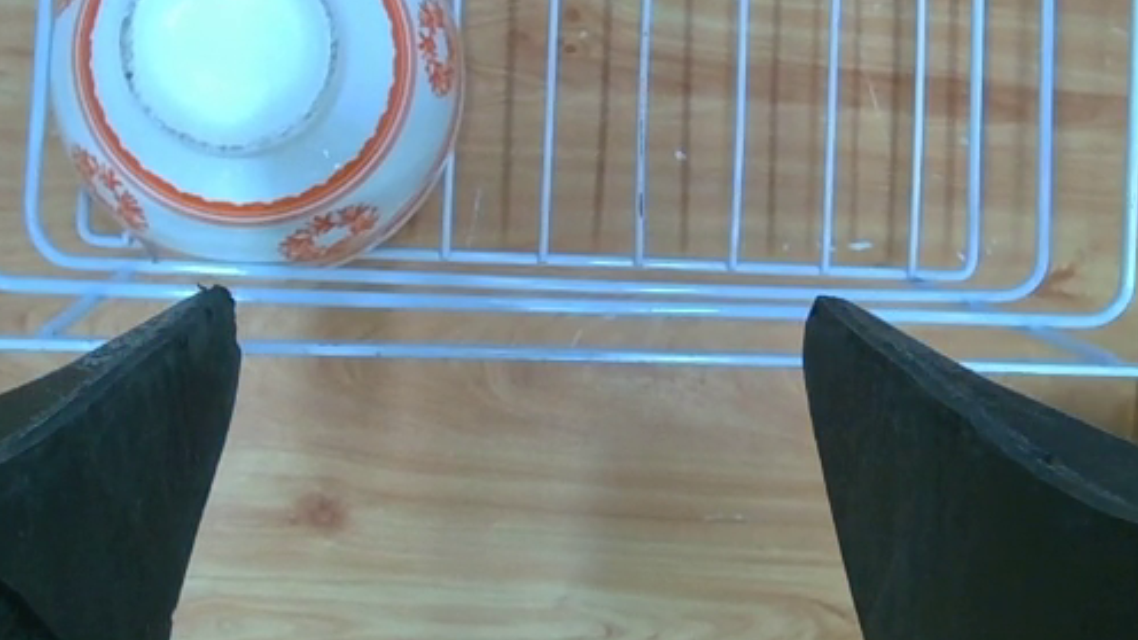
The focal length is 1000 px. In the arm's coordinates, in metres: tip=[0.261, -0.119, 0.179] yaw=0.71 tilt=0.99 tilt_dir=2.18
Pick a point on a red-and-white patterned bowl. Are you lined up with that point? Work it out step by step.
Red-and-white patterned bowl: pixel (258, 65)
Going straight down, the gripper lands at: (443, 304)
Gap right in the image ≈ -0.049 m
Gap up in the image ≈ 0.054 m
Image right, in the arm's axes = (cos(yaw), sin(yaw)) = (cos(0.71), sin(0.71)) = (0.758, 0.652)
Image up, in the arm's axes = (-sin(yaw), cos(yaw)) = (-0.652, 0.758)
Move = gap right · image right + gap up · image up = -0.049 · (0.758, 0.652) + 0.054 · (-0.652, 0.758) = (-0.072, 0.009) m
Goal = tip + move = (0.261, -0.119) + (-0.072, 0.009) = (0.189, -0.110) m
Length of the move = √((-0.072)² + 0.009²) = 0.073 m
Lined up (within 0.02 m)? 0.073 ≥ 0.02, so no
